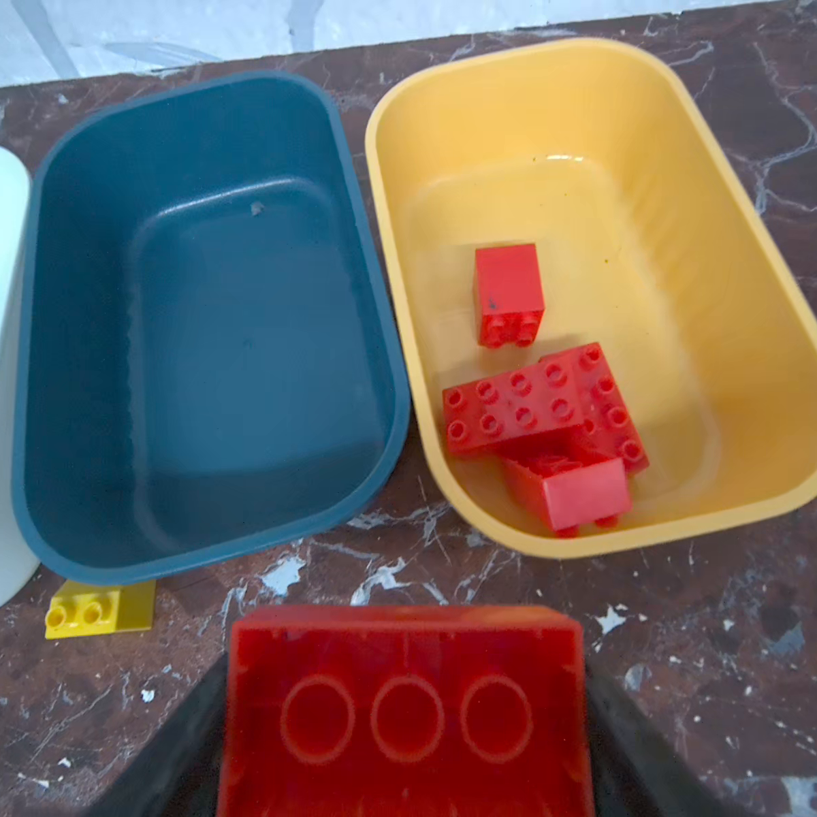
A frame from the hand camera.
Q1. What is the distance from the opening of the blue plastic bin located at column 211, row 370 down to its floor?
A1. 63 mm.

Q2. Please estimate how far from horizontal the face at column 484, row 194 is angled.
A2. 6°.

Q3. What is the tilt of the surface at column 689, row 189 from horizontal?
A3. 86°.

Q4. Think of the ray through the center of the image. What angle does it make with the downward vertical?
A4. 22°.

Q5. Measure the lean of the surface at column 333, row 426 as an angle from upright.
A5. 89°.

